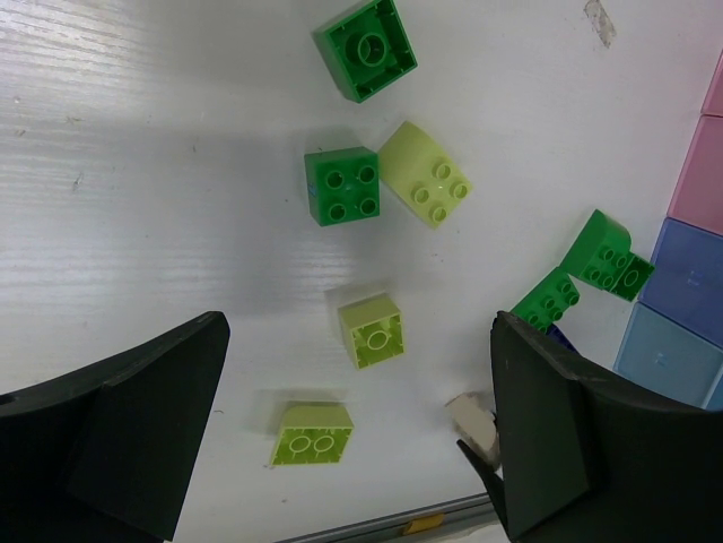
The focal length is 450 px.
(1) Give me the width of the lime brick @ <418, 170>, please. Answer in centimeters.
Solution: 3 centimeters.
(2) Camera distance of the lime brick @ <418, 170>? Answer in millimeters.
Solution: 221 millimeters.
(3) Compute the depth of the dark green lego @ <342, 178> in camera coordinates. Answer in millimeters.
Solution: 204 millimeters.
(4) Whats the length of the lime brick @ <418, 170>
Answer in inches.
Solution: 2 inches.
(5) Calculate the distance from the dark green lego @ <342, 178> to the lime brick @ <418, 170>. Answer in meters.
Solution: 0.04 meters.
